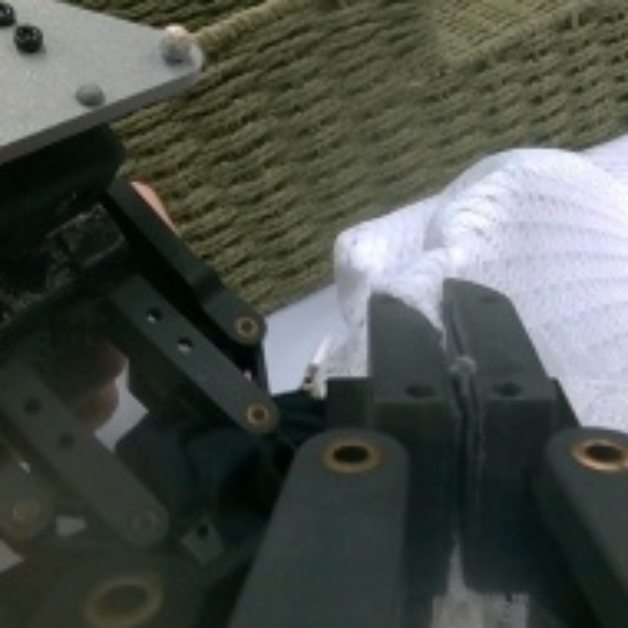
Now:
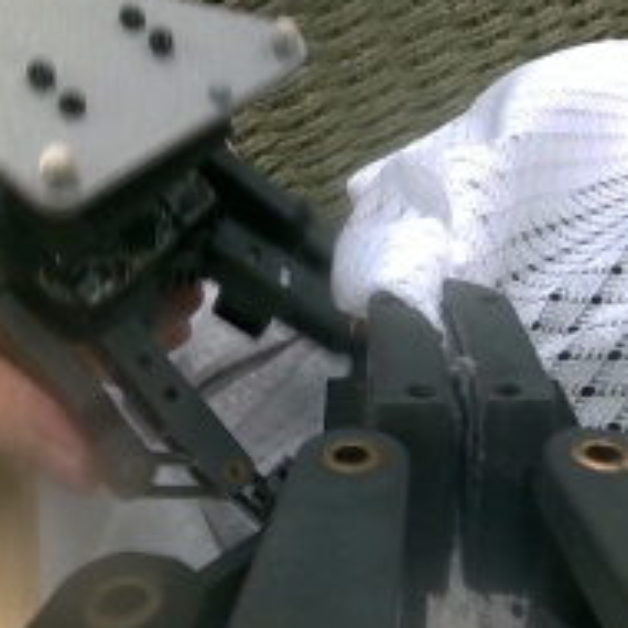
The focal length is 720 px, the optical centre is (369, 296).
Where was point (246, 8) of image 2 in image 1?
[207, 86]
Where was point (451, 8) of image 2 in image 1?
[412, 84]
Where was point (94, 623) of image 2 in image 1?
on the gripper
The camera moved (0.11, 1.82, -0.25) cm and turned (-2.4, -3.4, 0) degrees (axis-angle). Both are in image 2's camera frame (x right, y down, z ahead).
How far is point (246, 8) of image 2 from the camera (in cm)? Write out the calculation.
Same point in image 1: (207, 86)
Lens distortion: small
With the camera's turn undone = (207, 86) rotated by (2.4, 3.4, 0) degrees = (250, 55)
Disparity in y = 55 - 8 = 47 px
Pixels from centre = 55 - 296 = -241 px
Depth = (focal length * move down - pixels from centre * move ahead) / disparity = (720 * 1.82 - (-241) * (-0.25)) / 47 = (1310.4 - 60.25) / 47 = 1250.15 / 47 = 26.6 cm
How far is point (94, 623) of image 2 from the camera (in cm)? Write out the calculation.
Same point in image 1: it moves with the camera, so can't triangulate
Estimated depth ~ 5.2 cm
